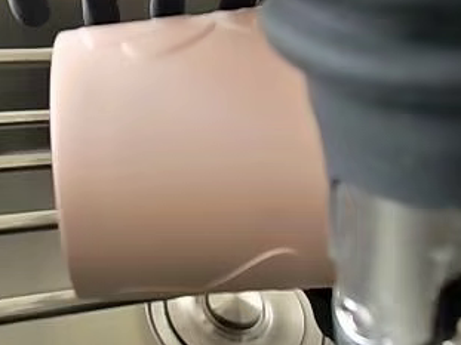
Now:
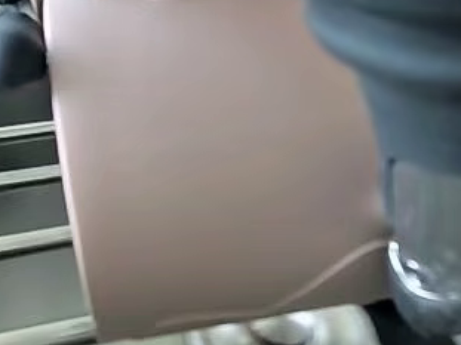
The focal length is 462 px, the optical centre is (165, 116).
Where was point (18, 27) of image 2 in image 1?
moved
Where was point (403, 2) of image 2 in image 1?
on the gripper
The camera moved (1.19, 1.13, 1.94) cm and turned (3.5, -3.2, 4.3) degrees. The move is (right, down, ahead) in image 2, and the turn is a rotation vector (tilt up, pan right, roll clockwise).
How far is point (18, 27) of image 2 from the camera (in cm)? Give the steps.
In image 1: it moved, so can't triangulate
Depth ~ 10.8 cm
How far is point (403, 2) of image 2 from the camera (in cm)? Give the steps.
In image 1: it moves with the camera, so can't triangulate
Depth ~ 4.8 cm
